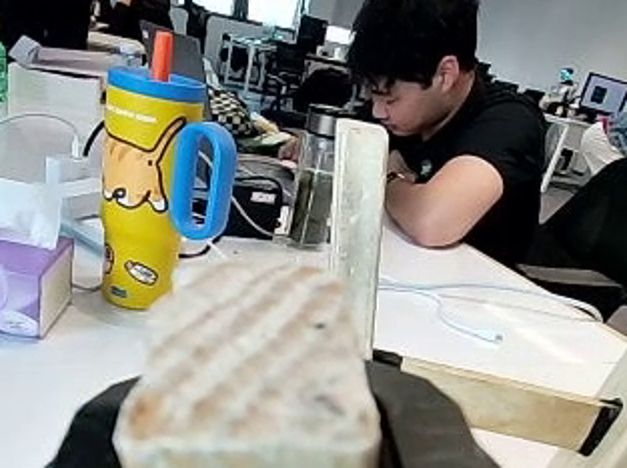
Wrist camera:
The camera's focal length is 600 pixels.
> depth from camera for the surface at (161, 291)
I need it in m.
approximately 0.571 metres
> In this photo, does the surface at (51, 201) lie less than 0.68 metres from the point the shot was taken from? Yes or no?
yes
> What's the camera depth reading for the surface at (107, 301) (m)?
approximately 0.566 metres
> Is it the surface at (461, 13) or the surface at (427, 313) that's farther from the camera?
the surface at (461, 13)
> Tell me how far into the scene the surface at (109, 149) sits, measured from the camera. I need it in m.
approximately 0.533 metres
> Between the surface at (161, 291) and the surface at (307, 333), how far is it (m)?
approximately 0.521 metres
